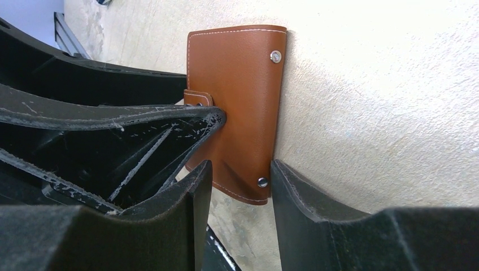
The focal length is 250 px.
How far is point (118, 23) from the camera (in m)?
0.304
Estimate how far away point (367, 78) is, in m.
0.109
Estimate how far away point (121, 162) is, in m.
0.127
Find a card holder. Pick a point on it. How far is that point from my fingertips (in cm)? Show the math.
Where the fingertips would meet: at (241, 164), depth ≈ 15.0 cm
Card holder: at (235, 57), depth ≈ 14.5 cm
Ahead = object depth - fingertip depth = 14.5 - 15.0 = -0.5 cm
Right of the fingertips ≈ -0.4 cm
Down from the fingertips ≈ -6.4 cm
Total distance = √(ahead² + right² + down²) = √((-0.5)² + (-0.4)² + (-6.4)²) = 6.4 cm
